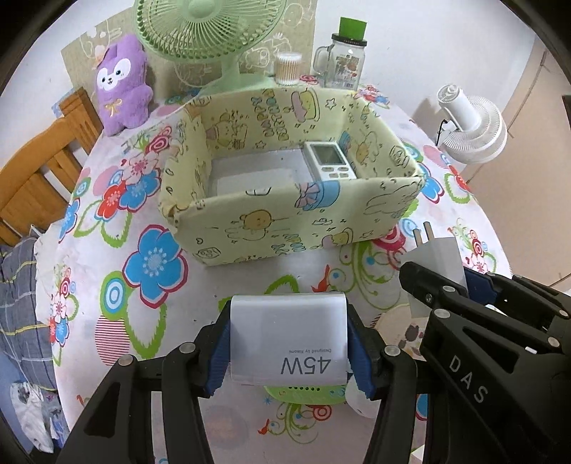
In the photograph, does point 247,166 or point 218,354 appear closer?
point 218,354

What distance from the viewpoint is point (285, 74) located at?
0.368 metres

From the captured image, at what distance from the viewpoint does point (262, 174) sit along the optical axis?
0.692 ft

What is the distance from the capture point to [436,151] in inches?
12.65

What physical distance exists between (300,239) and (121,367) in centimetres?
15.8

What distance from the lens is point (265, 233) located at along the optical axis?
16.2 cm

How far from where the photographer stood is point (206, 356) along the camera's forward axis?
72 millimetres

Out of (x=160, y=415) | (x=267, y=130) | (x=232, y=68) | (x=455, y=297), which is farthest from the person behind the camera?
(x=232, y=68)

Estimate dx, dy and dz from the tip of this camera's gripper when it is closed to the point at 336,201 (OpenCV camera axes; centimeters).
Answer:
(3.2, -6.7, 1.0)

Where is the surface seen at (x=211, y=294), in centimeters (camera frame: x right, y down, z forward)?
(-7.3, 4.2, 19.7)

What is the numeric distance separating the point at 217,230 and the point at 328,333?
0.098 meters

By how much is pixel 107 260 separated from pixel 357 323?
0.279 m

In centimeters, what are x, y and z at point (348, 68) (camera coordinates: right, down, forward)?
(12.2, -36.5, 31.6)

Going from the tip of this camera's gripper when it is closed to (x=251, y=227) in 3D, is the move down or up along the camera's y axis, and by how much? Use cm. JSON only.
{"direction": "up", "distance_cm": 5.0}

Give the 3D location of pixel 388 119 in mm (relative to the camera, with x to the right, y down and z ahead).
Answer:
(203, -264, 351)

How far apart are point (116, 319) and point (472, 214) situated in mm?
512

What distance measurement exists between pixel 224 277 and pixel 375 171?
18.4cm

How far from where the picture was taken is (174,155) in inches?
5.60

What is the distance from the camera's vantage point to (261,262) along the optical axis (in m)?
0.212

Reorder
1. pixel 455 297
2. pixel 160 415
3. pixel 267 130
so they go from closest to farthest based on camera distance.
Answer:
pixel 455 297
pixel 160 415
pixel 267 130

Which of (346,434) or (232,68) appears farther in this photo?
(232,68)

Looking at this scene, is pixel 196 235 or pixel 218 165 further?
pixel 218 165

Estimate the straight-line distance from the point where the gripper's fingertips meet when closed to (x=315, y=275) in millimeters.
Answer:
83

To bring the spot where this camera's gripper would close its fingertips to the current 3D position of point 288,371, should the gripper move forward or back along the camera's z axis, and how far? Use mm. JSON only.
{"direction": "back", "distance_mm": 42}

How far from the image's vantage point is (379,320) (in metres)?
0.188

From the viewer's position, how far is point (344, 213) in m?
0.156

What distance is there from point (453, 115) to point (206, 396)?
819 millimetres
